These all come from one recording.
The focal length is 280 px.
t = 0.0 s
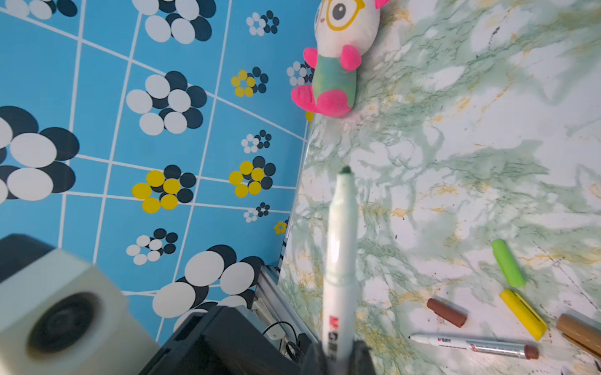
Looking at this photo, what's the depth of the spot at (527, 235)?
229 mm
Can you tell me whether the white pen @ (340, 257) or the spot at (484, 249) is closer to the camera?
the white pen @ (340, 257)
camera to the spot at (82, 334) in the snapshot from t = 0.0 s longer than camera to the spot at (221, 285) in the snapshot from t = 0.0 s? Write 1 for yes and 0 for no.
0
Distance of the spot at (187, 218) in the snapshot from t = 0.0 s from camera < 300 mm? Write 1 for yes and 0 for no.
0
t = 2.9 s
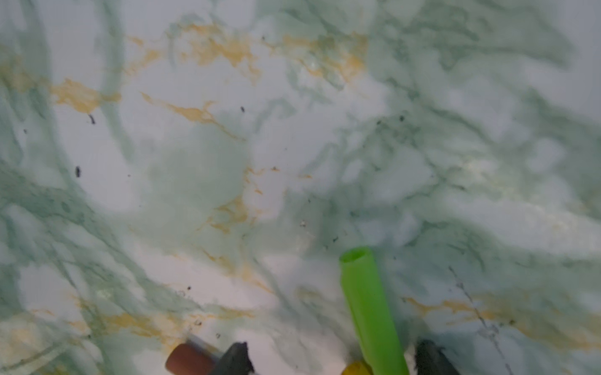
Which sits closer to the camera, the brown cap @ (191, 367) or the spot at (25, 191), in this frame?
the brown cap @ (191, 367)
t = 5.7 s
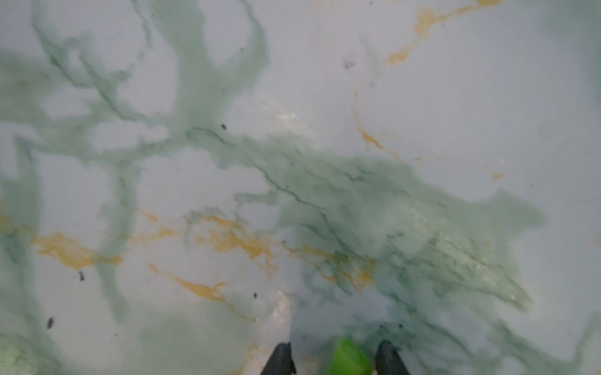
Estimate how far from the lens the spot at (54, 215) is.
118 mm
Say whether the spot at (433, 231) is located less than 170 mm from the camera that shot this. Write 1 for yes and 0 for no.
1
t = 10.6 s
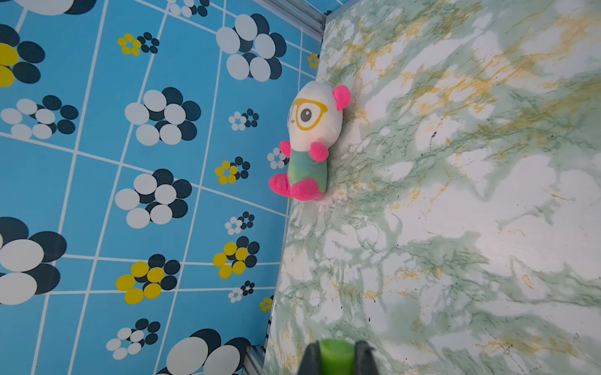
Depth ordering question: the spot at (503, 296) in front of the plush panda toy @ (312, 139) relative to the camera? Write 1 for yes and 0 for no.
1
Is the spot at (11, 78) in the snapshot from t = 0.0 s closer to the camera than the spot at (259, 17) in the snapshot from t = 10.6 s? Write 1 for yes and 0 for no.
1
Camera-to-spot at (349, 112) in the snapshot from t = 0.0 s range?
469 mm
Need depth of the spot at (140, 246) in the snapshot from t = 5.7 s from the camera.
110 mm
